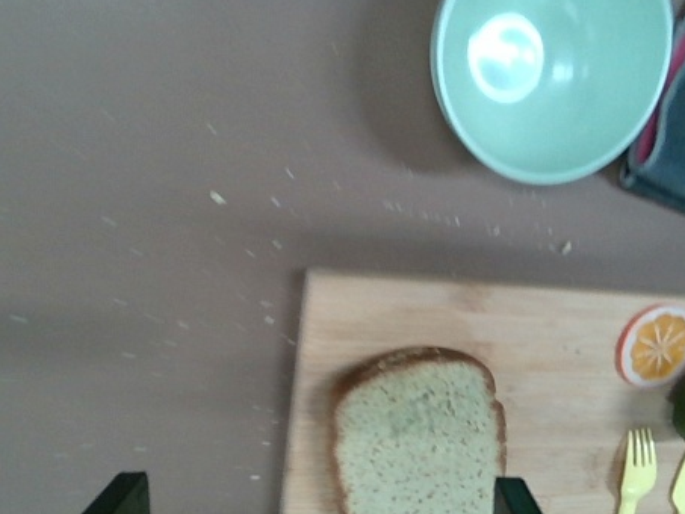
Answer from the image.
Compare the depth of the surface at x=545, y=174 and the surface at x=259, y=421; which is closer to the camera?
The surface at x=545, y=174 sits closer.
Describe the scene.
A slice of bread with a brown crust lies on a light wooden board, with a toy-like orange slice and a yellow fork to its right. A shiny mint-green bowl sits above the board on a grayish-brown surface scattered with pale marks. Dark gripper tips show at the bottom edge.
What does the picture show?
It shows a tabletop seen from a gripper's camera, with bread, an orange slice and yellow cutlery on a wooden board and a green bowl nearby.
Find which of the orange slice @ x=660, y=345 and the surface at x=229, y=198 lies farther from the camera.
The orange slice @ x=660, y=345 is the more distant one.
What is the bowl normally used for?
Holding food
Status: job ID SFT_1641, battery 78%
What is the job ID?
SFT_1641
